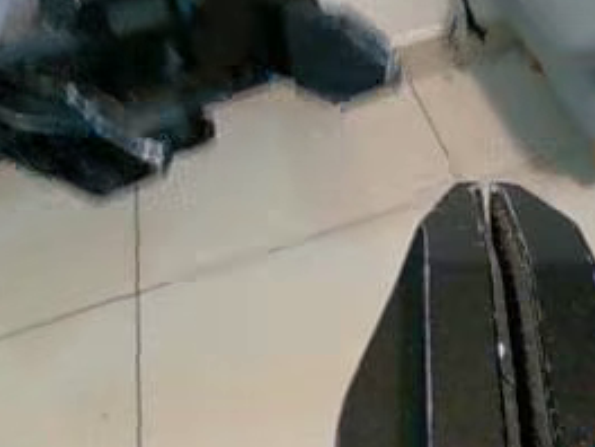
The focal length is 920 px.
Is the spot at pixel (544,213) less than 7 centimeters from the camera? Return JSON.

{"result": false}

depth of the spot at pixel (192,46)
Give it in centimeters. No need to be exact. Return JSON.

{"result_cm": 27}

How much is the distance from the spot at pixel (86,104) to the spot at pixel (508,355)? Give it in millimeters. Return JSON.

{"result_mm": 189}

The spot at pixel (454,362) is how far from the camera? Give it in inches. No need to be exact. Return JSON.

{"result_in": 3}

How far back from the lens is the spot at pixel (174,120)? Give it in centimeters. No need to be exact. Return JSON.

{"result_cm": 26}

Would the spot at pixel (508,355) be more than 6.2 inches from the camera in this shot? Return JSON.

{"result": false}

